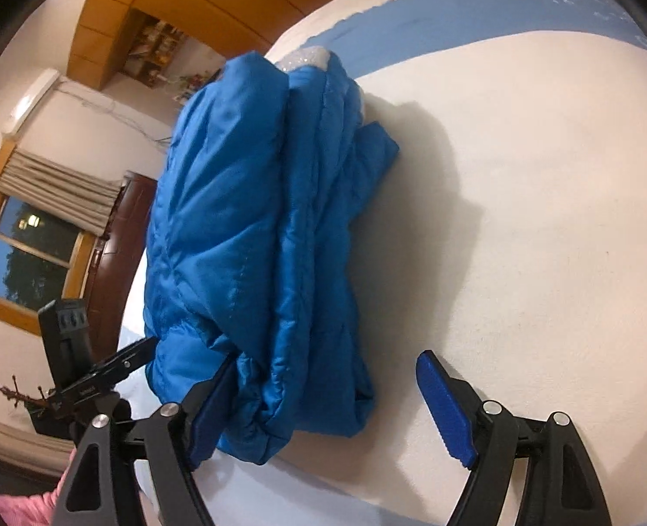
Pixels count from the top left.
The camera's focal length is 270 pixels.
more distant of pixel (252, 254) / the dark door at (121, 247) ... dark door at (121, 247)
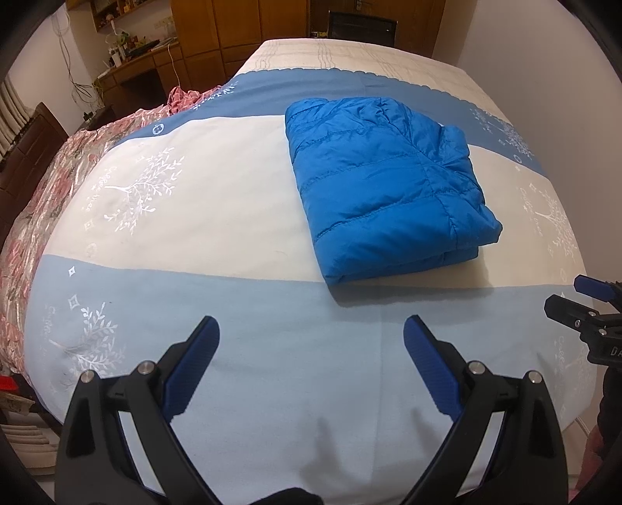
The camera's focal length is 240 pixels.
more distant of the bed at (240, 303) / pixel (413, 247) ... bed at (240, 303)
